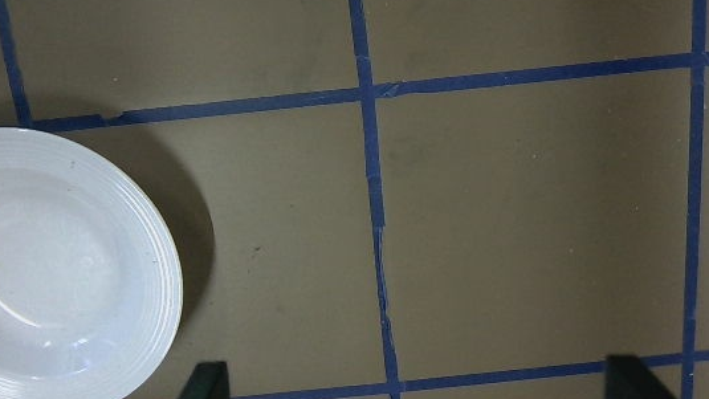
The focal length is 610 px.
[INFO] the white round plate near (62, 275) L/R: Left.
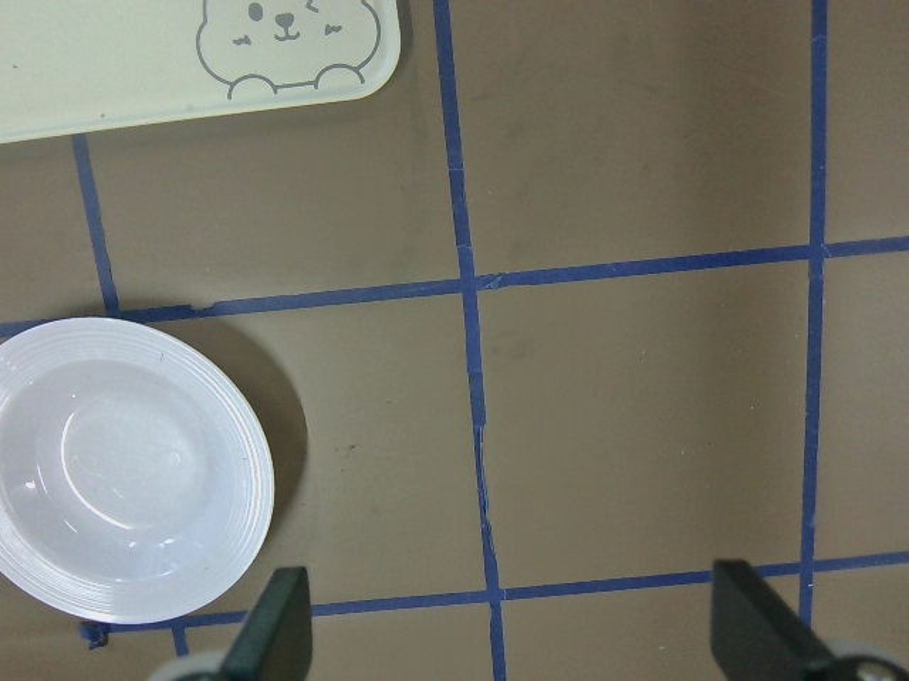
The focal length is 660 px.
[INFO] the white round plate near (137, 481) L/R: Left.
